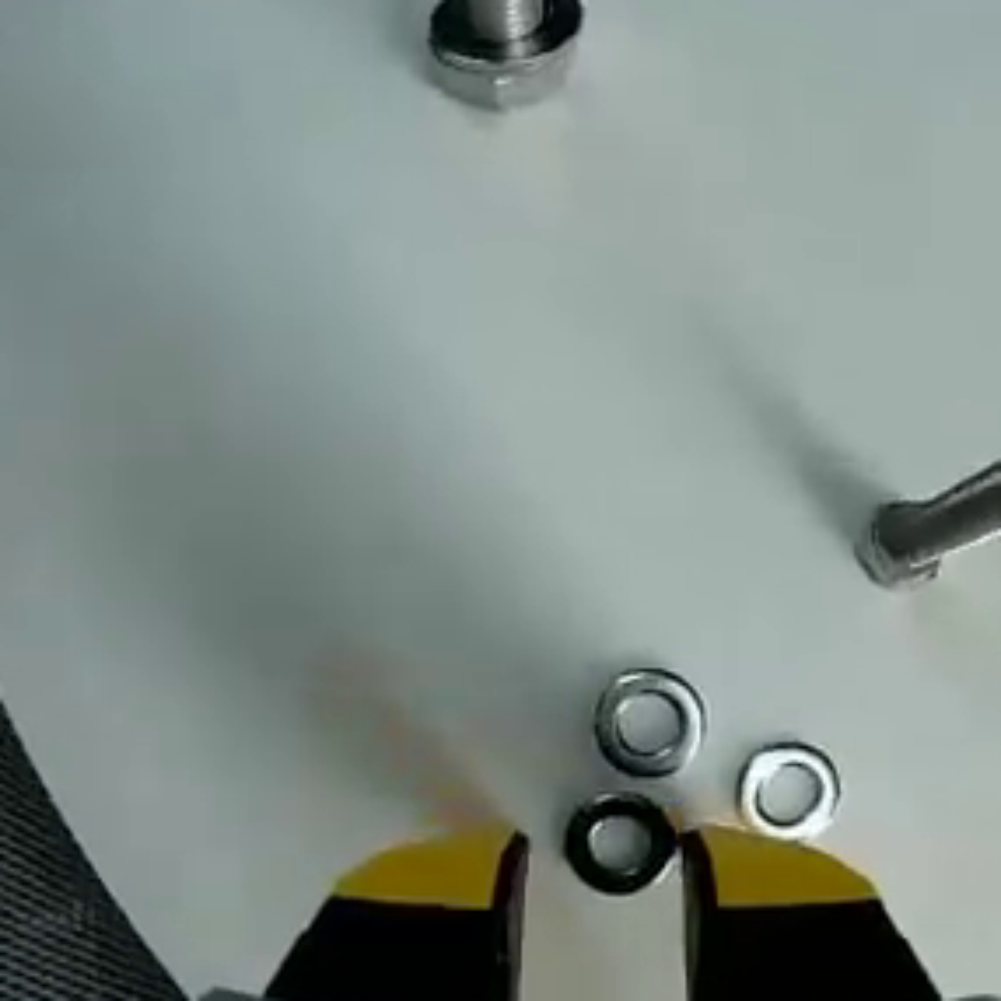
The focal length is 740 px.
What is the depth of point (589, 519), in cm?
13.6
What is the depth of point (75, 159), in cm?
16.2
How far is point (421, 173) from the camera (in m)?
0.15
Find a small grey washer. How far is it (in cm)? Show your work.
Location: (642, 684)
Opposite edges: (596, 722), (705, 722)
Size in pixels = 705 - 596 = 109 px
Real size ~ 1.9 cm
Distance from the camera = focal length * real size / size in pixels = 740 * 1.9 / 109 = 12.9 cm
